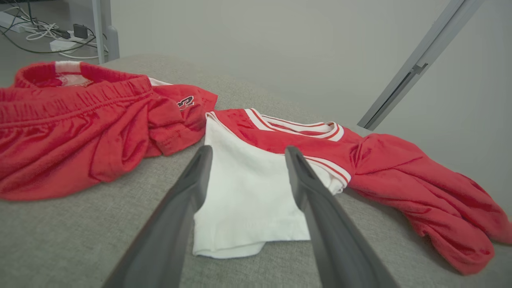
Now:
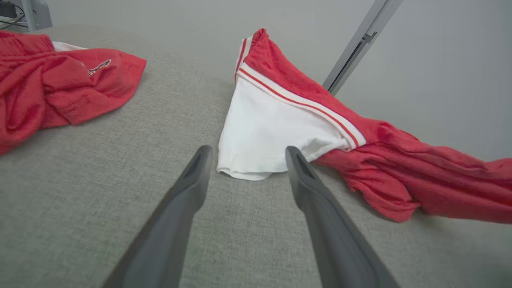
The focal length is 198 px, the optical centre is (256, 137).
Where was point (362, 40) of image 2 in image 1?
[411, 70]
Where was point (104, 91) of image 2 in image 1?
[189, 125]
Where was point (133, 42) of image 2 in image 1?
[200, 73]
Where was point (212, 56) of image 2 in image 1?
[256, 81]
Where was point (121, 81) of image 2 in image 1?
[202, 116]
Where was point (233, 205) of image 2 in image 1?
[304, 246]
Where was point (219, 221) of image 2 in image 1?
[293, 261]
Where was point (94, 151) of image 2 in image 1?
hidden
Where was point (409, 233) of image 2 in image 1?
out of view
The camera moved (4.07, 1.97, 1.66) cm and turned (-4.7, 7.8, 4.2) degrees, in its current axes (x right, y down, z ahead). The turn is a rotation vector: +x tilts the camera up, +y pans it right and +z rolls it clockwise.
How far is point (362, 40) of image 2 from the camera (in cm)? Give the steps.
Same point in image 1: (411, 70)
Lens distortion: small
With the camera's turn undone = (411, 70) rotated by (4.7, -7.8, -4.2) degrees = (370, 49)
Shift in y = 49 − 40 = 9 px, too small to triangulate
Depth ≈ 61.0 cm
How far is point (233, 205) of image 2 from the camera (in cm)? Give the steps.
Same point in image 1: (304, 246)
Lens distortion: small
With the camera's turn undone = (304, 246) rotated by (4.7, -7.8, -4.2) degrees = (282, 221)
Shift in x = 282 − 233 = 49 px
Pixels from centre = 282 − 256 = 26 px
Depth = (focal length × move right − pixels from centre × move ahead) ÷ shift = (198 × 4.07 − 26 × 1.66) ÷ 49 = (805.86 − 43.16) ÷ 49 = 762.7 ÷ 49 = 15.6 cm
